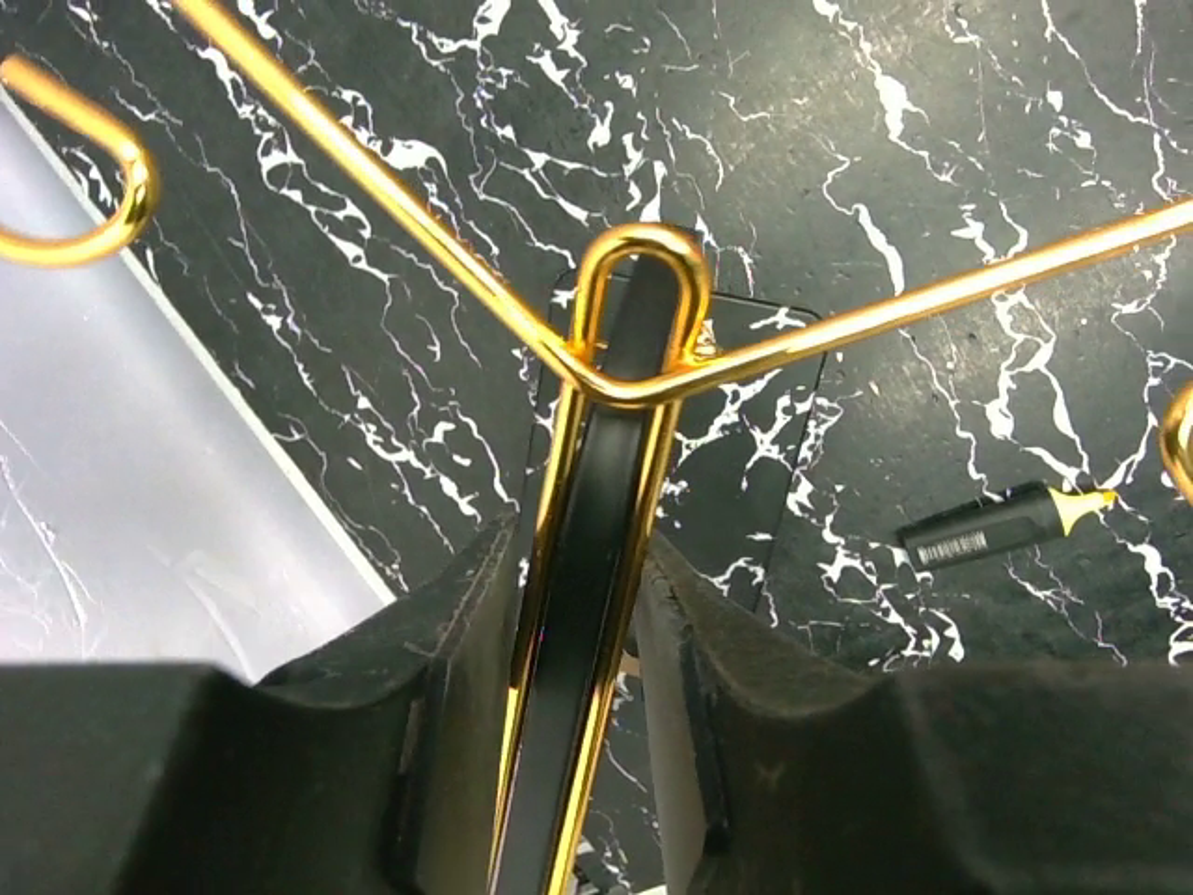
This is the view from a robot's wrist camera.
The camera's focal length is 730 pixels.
- Width across the yellow highlighter, please.
[A] 0.3 inches
[B] 0.7 inches
[C] 0.5 inches
[D] 1.1 inches
- [D] 1.1 inches
- What's the distance to the yellow highlighter from the camera position?
[A] 67.0 inches
[B] 144.1 inches
[C] 14.5 inches
[D] 31.1 inches
- [C] 14.5 inches
- How long is the yellow highlighter in actual size?
[A] 16.0 inches
[B] 8.2 inches
[C] 4.2 inches
- [C] 4.2 inches
